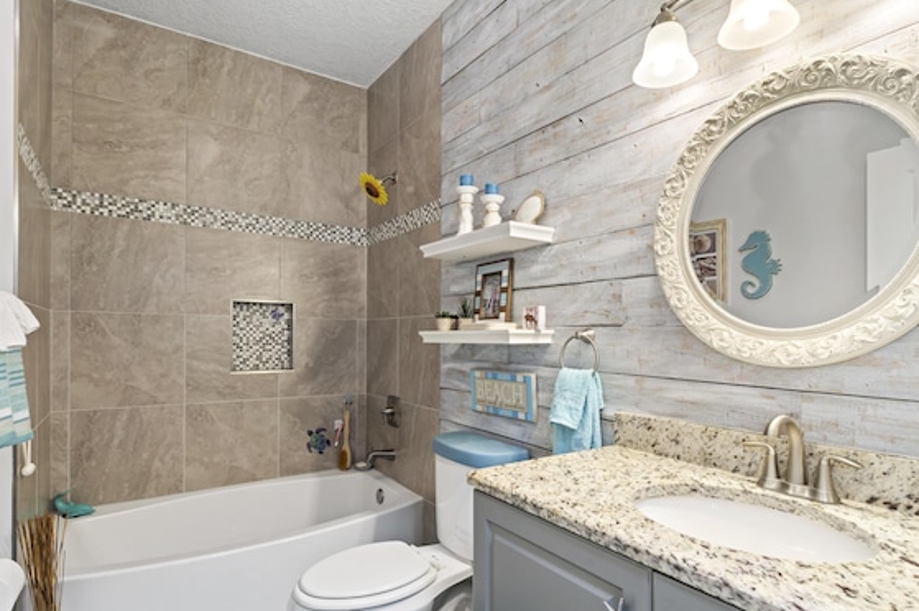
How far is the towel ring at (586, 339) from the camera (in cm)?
150.5
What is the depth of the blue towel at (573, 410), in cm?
143.7
